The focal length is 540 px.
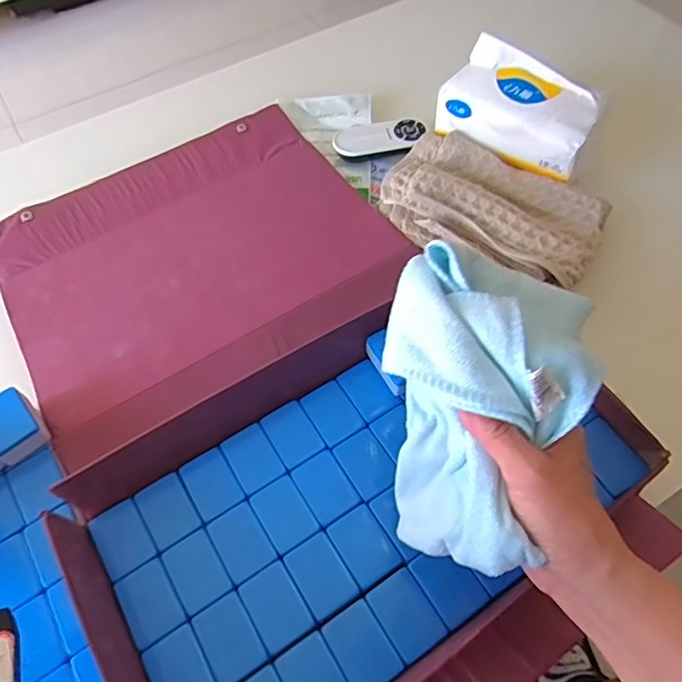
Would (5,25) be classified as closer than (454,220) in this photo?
No

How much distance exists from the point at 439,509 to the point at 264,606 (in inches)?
5.72

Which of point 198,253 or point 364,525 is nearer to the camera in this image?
point 364,525

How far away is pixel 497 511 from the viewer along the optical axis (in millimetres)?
285

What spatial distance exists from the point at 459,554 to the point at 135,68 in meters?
1.81

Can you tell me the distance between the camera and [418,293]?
312 mm

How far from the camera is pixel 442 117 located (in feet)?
1.98

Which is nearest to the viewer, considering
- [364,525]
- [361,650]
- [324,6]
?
[361,650]

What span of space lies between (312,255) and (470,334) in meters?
0.28

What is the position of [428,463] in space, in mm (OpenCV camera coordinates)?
(53, 74, 328)

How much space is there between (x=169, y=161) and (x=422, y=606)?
53.5 cm

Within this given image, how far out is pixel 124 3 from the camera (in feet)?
5.37

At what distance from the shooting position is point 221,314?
0.49 m

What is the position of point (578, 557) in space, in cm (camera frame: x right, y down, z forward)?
(12.0, 11.0, 27.4)

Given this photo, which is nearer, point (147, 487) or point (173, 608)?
point (173, 608)

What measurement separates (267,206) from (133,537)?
35.0 cm

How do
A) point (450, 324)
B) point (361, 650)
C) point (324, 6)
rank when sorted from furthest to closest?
point (324, 6) → point (361, 650) → point (450, 324)

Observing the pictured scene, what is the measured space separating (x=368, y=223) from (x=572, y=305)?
0.28 meters

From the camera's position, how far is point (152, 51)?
1659 millimetres

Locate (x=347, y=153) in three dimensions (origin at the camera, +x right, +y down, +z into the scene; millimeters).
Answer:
(8, -217, 628)

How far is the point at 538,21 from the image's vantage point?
950 mm

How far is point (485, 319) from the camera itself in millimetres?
289

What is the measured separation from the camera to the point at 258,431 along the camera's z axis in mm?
435
